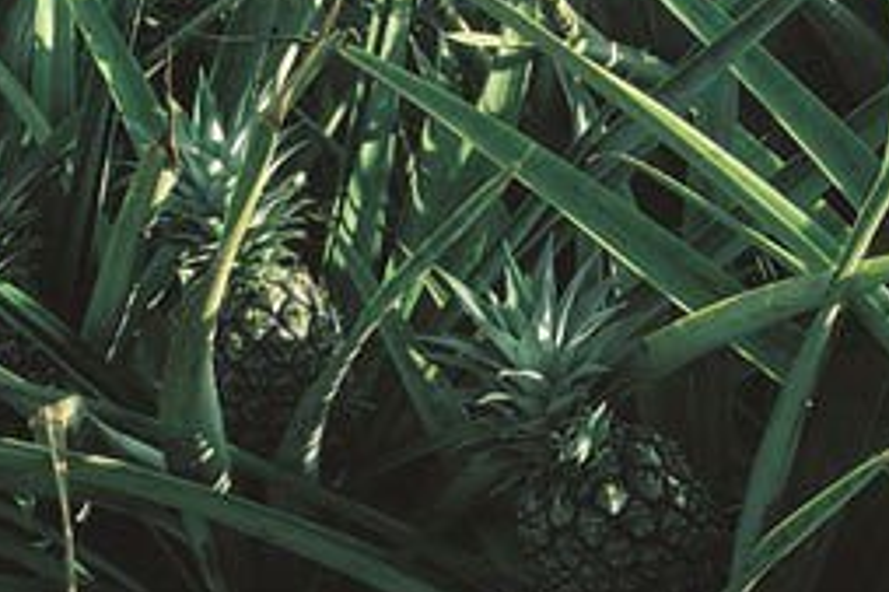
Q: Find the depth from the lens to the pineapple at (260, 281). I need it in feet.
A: 5.6 ft
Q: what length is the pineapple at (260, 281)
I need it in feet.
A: 0.8 ft
